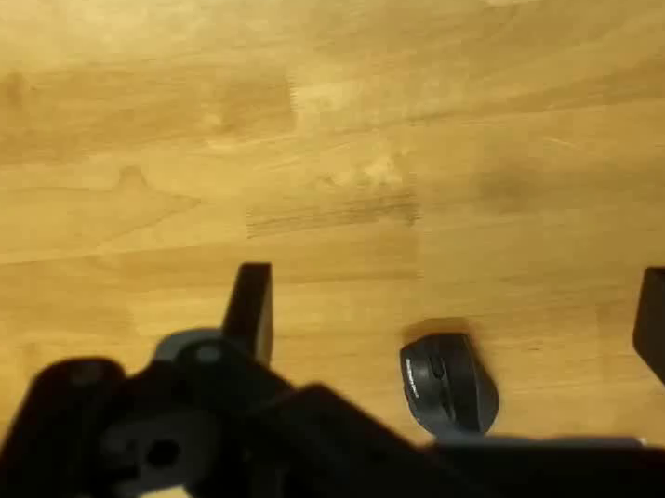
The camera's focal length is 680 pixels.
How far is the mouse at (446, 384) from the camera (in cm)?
54.2
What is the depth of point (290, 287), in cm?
55.5
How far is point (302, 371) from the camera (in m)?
0.579
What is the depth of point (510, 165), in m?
0.502
